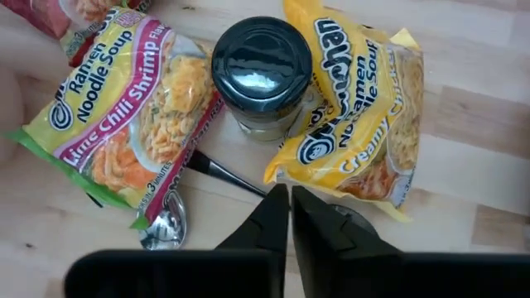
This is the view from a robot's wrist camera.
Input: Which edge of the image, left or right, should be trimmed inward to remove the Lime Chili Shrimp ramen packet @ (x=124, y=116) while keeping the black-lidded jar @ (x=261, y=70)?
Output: left
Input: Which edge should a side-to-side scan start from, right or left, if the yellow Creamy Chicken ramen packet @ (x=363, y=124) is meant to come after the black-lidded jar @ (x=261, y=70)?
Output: left
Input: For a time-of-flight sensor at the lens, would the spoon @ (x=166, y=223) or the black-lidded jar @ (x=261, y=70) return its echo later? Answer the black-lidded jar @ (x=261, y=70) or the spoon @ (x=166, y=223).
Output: the spoon
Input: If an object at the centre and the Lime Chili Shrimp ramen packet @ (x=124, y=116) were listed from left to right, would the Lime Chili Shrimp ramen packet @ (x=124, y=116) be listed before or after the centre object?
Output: before
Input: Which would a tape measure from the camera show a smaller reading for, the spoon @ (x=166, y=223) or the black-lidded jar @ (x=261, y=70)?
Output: the black-lidded jar
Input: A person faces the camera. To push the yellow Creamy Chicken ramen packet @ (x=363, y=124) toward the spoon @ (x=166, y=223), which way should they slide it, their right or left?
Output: right
